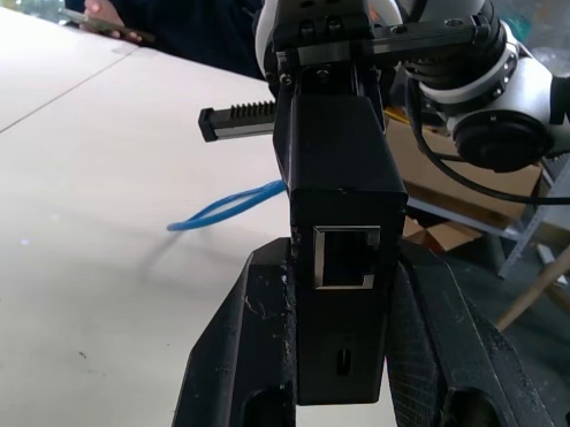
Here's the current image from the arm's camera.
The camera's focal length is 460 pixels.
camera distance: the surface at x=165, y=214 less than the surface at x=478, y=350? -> no
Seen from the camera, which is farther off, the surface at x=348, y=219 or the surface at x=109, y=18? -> the surface at x=109, y=18
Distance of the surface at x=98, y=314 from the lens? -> approximately 27.5 cm
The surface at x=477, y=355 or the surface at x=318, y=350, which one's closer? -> the surface at x=477, y=355
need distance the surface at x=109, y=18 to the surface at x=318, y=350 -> approximately 89.6 cm
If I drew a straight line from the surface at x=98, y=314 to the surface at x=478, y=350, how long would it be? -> approximately 25.7 cm
